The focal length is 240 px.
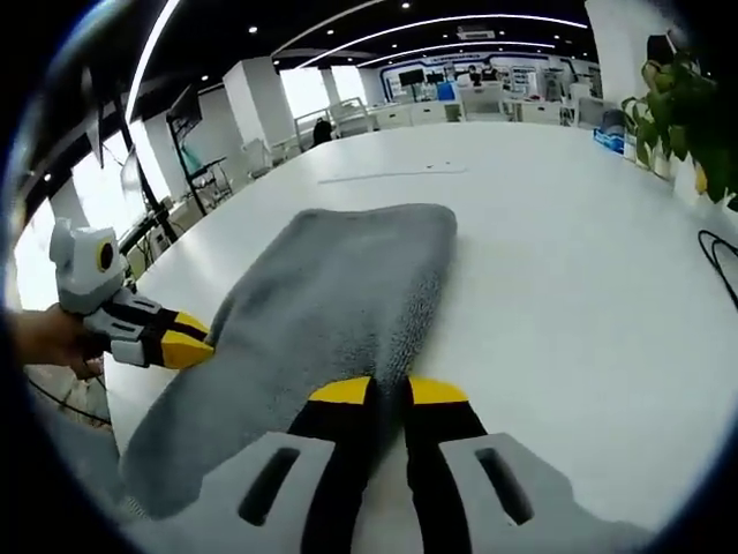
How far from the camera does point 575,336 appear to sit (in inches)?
4.33

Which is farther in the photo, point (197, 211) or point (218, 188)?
point (218, 188)

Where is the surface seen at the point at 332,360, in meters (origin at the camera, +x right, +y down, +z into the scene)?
(-0.027, 0.052, 0.129)

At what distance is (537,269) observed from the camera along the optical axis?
0.524ft

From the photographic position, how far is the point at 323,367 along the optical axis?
127 mm

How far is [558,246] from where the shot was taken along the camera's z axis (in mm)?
170

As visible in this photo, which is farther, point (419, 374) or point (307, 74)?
point (307, 74)

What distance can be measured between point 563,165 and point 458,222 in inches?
10.86

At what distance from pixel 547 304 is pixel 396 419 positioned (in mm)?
120

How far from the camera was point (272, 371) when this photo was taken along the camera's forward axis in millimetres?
132

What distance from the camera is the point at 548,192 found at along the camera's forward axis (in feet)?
0.80

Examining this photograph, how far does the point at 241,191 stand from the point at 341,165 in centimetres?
43.2

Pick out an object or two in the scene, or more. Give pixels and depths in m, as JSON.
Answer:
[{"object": "towel", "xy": [334, 306], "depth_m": 0.159}]

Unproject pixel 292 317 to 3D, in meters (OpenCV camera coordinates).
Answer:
(-0.063, 0.035, 0.163)

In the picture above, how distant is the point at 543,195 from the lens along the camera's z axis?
0.783ft

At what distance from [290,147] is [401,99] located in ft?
12.72

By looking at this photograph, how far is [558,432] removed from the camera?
75 millimetres

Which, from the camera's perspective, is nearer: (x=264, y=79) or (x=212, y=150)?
(x=264, y=79)
